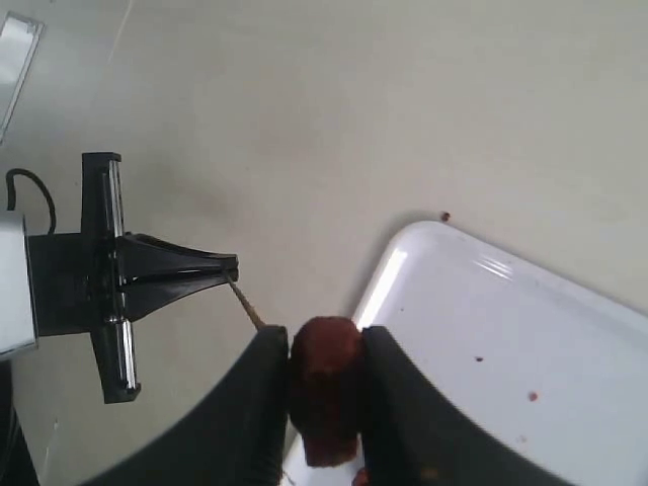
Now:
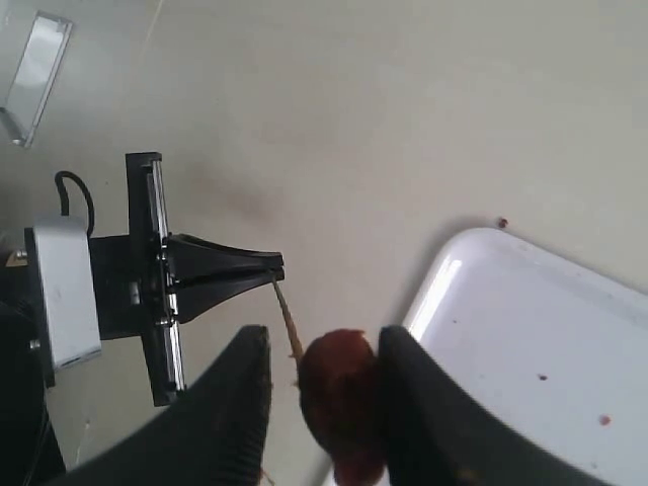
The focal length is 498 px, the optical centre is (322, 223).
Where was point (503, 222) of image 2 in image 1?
[446, 215]
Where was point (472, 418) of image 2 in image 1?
on the gripper
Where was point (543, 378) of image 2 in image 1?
[479, 359]
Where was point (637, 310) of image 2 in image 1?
[560, 294]
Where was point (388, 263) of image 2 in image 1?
[342, 257]
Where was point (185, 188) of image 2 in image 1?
[152, 188]
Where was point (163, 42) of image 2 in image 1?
[132, 43]
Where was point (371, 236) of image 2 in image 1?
[327, 231]
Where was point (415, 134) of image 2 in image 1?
[368, 133]
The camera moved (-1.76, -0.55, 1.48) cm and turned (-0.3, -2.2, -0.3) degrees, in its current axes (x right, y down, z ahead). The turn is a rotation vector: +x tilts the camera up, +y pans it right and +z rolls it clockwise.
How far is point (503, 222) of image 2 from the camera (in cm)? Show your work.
In image 1: (446, 215)
Lens distortion: small
With the camera's turn undone = (446, 215) rotated by (0.3, 2.2, 0.3) degrees = (467, 213)
Parallax in x = 467 − 503 = -36 px
Pixels from centre = 467 − 322 = 145 px
Depth = (focal length × move right − pixels from centre × move ahead) ÷ parallax = (498 × (-1.76) − 145 × 1.48) ÷ (-36) = (-876.48 − 214.6) ÷ (-36) = -1091.08 ÷ (-36) = 30.3 cm
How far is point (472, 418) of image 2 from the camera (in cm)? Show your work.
In image 1: it moves with the camera, so can't triangulate
Depth by eye ≈ 7.9 cm
